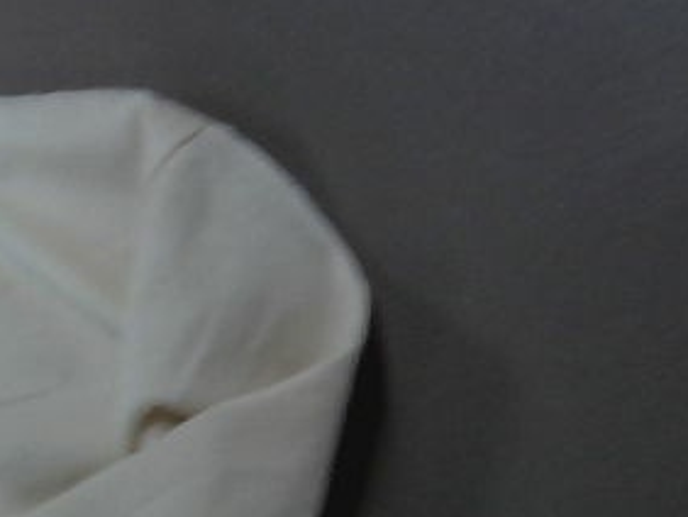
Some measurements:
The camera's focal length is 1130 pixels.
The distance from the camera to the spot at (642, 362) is 8 inches.
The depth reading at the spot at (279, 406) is 9 inches.
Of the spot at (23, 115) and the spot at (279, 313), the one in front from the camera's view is the spot at (279, 313).
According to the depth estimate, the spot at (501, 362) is 9 inches from the camera.
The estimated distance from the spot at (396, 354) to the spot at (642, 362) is 2 inches.
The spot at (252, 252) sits 9 inches from the camera.
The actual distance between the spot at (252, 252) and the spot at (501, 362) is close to 2 inches.
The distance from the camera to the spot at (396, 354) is 9 inches.
